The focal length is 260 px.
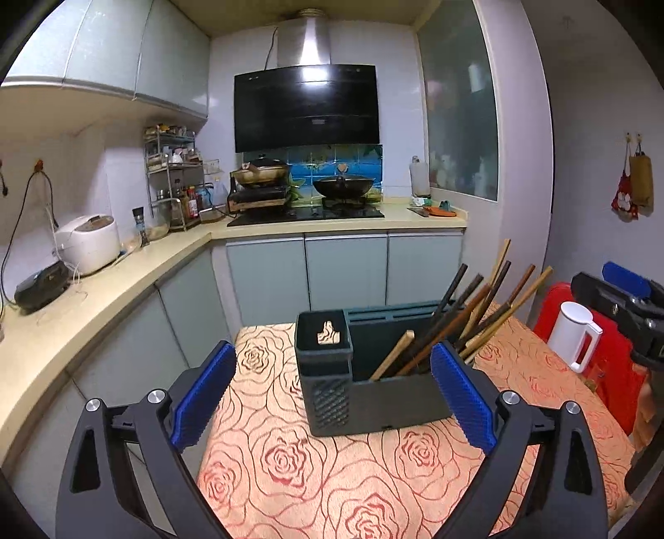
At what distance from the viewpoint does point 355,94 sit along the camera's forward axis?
121.1cm

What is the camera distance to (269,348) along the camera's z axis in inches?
19.30

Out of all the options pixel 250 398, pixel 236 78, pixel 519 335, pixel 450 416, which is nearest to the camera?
pixel 450 416

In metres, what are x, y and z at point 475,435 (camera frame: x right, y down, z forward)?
(0.049, 0.054, 0.064)

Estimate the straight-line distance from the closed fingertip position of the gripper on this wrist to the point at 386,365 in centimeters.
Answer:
12.8

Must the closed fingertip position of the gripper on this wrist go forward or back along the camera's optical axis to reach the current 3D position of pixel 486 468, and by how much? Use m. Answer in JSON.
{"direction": "back", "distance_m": 0.088}

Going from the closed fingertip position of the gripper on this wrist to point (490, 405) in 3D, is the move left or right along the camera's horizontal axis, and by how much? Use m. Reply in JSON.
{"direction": "right", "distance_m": 0.053}

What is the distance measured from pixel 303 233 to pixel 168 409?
41.41 inches

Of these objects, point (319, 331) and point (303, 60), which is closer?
point (319, 331)

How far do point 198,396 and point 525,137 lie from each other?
114.7cm

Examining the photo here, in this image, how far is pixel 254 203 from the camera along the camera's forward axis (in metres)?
1.131

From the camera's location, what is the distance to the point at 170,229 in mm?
1137

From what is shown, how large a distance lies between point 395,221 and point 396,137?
2.415 ft

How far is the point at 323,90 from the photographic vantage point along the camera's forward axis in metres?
1.193

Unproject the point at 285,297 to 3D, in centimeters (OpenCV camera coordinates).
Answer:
(-21.7, 10.4, 120.4)

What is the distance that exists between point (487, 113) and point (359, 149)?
0.857 metres

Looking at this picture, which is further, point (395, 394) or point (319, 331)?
point (319, 331)

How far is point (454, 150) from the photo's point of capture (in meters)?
1.099

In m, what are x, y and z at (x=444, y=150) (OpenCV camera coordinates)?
(0.636, -0.702, 1.220)

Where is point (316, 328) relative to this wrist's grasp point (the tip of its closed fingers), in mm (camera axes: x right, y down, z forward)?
(-19, 32, 182)

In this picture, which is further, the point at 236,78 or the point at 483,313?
the point at 236,78

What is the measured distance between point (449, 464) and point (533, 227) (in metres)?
0.995

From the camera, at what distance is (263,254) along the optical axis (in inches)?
43.91

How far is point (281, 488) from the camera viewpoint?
225 mm

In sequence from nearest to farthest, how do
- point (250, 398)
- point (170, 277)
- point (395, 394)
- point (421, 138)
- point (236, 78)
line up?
point (395, 394) → point (250, 398) → point (170, 277) → point (236, 78) → point (421, 138)

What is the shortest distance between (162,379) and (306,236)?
0.801 meters

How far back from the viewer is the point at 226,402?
0.354 meters
